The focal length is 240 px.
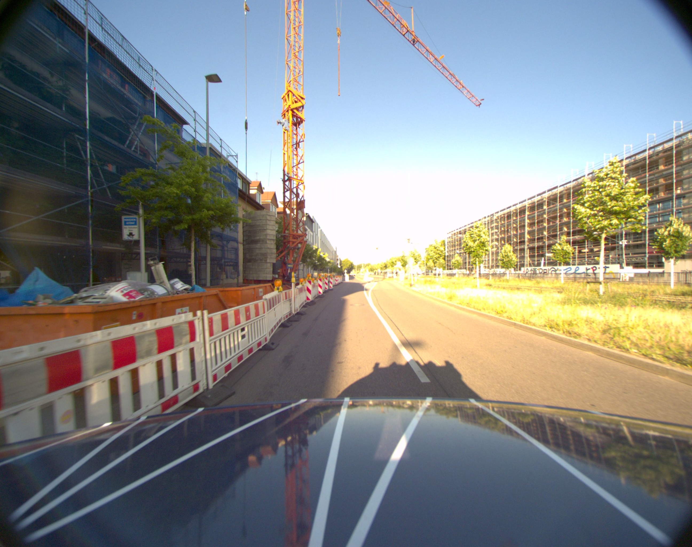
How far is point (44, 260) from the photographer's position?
742cm

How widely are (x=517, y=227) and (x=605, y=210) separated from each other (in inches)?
2900

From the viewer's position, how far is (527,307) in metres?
9.37

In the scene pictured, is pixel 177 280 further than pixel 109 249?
Yes

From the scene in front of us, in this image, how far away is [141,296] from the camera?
12.5 ft

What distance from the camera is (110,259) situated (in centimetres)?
984

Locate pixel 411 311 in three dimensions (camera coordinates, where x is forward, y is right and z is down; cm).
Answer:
(1016, 268, 146)

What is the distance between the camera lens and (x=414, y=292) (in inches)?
740

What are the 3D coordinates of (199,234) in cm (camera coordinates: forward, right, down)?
(946, -577, -162)

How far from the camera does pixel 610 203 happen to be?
10.4 m

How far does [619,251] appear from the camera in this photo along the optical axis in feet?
137

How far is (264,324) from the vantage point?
16.9 ft

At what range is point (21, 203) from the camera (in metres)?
6.45

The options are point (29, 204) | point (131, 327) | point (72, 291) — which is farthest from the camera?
point (72, 291)

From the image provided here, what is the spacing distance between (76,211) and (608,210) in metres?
19.3

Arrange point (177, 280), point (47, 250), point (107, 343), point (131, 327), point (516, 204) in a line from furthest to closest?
point (516, 204) > point (177, 280) > point (47, 250) > point (131, 327) > point (107, 343)

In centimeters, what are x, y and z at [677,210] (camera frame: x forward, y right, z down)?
(3369, 4575, -909)

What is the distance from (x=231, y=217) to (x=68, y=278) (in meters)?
4.96

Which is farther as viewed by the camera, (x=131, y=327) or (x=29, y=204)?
(x=29, y=204)

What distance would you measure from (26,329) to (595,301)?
46.9 ft

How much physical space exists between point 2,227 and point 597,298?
19.5 metres

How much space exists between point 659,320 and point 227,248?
18.9 m

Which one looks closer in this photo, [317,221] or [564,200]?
[564,200]
